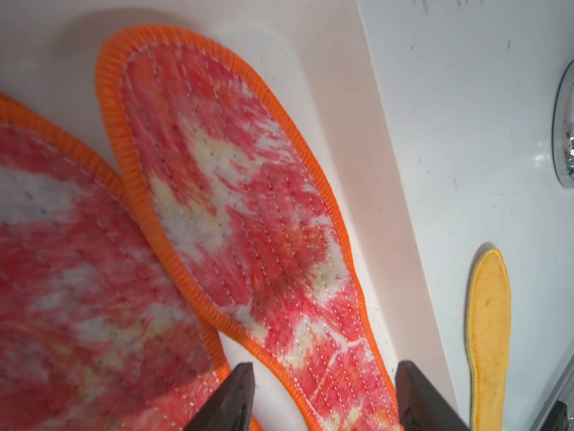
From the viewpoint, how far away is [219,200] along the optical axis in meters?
0.103

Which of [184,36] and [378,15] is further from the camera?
[378,15]

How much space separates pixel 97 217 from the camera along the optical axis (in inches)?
3.55

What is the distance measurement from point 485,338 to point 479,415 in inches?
3.36

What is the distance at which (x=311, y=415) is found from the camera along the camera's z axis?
125 millimetres

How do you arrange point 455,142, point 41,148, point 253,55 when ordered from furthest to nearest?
point 455,142 → point 253,55 → point 41,148

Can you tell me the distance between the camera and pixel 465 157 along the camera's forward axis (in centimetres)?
19.5

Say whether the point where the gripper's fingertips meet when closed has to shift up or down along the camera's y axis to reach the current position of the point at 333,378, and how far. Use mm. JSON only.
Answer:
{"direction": "down", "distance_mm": 30}

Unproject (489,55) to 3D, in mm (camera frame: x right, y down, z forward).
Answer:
(176, -131, 200)

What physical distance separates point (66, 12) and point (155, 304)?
0.311 feet

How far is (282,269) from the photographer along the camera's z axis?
0.380 ft

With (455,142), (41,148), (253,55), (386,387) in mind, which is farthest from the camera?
(455,142)

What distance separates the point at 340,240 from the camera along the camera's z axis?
12.6 cm

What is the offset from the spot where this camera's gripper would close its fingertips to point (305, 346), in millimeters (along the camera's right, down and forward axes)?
(0, 8, 29)

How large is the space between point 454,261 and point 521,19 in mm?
226

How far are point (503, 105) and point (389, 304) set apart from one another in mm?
214

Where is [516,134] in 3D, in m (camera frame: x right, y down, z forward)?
(0.234, -0.078, 0.228)

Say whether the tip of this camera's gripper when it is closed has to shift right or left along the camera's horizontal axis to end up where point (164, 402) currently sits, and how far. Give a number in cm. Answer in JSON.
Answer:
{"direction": "left", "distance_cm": 5.9}

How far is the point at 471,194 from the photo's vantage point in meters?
0.202

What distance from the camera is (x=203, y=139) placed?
9.9 centimetres

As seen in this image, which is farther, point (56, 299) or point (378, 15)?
point (378, 15)

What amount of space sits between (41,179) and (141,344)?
6.2 centimetres

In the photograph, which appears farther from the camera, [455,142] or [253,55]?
[455,142]

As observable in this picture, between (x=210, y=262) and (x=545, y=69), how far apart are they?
384mm

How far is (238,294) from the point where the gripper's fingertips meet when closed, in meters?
0.040

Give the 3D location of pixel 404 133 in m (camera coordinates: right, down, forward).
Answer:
(0.084, -0.054, 0.166)

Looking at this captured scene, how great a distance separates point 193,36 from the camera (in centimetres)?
9.5
